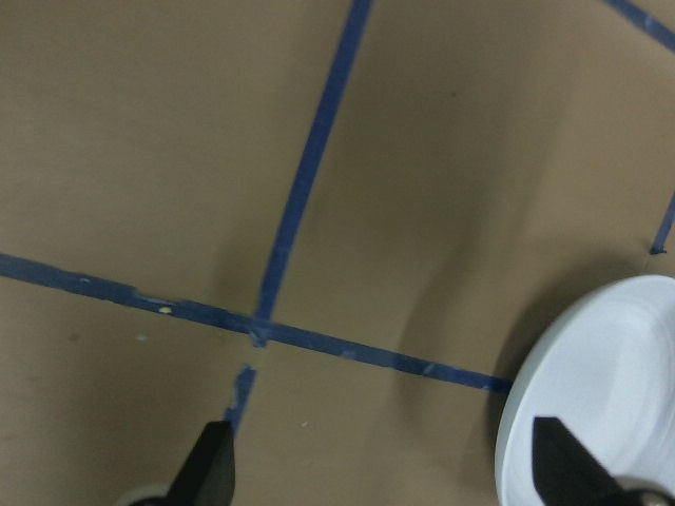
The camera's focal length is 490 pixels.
At what distance from the camera does pixel x=451, y=316 appear?
[A] 0.499 meters [B] 0.293 meters
-> B
What's the 3D distance pixel x=180, y=196 to pixel x=127, y=431?
[A] 0.021 meters [B] 0.068 meters [C] 0.038 meters [D] 0.124 meters
-> D
Where along the depth axis is pixel x=180, y=196, counting from the camera?
[A] 2.074 meters [B] 0.234 meters [C] 0.484 meters [D] 1.002 meters
-> B
